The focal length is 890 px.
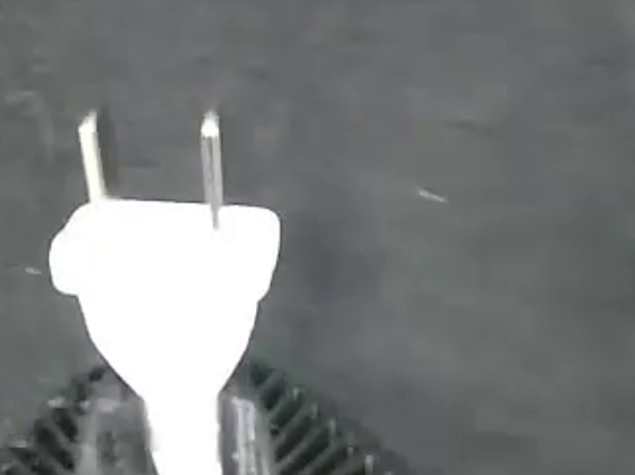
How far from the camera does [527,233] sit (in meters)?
0.135

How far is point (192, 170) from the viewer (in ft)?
0.450

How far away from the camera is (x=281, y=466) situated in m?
0.106

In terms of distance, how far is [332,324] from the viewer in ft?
0.476

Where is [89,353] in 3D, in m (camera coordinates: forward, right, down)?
(0.153, -0.040, 0.020)

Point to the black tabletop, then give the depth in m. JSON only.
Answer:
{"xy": [570, 36], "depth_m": 0.123}

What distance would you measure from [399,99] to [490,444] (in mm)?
61

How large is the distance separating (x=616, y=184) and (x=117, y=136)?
0.074m

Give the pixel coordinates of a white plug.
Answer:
(166, 274)

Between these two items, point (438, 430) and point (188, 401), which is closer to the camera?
point (188, 401)

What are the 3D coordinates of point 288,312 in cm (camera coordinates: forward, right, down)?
(14.5, -0.5, 1.2)

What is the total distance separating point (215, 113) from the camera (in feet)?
0.436

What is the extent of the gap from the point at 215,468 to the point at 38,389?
51 mm

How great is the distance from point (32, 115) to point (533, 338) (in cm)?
8.6

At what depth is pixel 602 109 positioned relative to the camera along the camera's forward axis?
0.127 meters

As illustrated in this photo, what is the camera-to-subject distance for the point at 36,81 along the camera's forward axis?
0.134m

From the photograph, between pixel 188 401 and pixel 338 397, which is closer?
pixel 188 401

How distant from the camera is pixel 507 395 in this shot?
0.480ft
